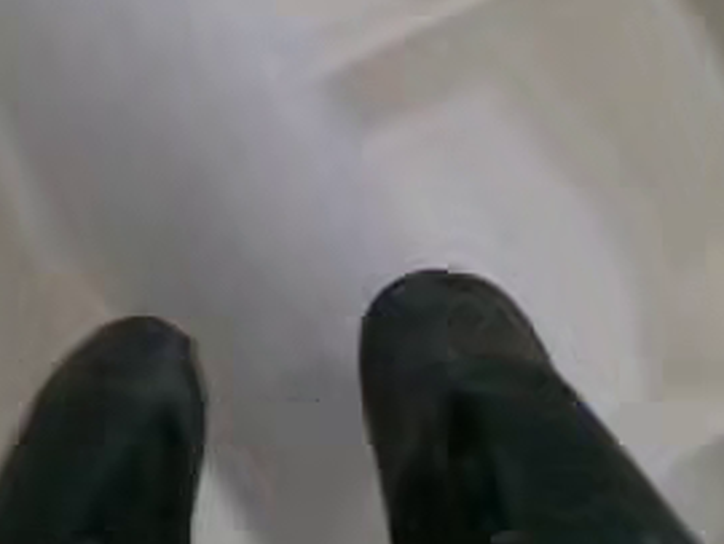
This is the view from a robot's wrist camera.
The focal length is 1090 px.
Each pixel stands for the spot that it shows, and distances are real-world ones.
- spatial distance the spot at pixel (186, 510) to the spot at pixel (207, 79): 5.0 cm.
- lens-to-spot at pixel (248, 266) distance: 11.4 cm.
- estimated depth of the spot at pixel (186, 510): 8.0 cm.
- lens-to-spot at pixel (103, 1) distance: 10.8 cm.
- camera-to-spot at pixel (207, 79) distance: 11.3 cm.
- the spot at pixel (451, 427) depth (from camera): 7.5 cm.
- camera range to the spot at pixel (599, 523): 6.7 cm.
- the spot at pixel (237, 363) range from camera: 11.5 cm.
